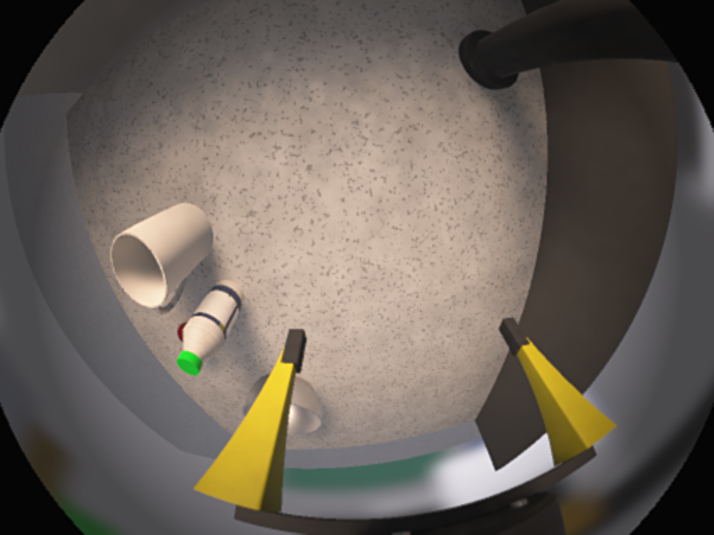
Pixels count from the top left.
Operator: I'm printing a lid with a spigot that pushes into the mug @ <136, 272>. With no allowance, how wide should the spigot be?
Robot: 9 cm.
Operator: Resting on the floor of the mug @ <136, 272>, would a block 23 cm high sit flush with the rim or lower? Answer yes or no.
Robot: No.
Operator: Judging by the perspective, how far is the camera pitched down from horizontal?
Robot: 62°.
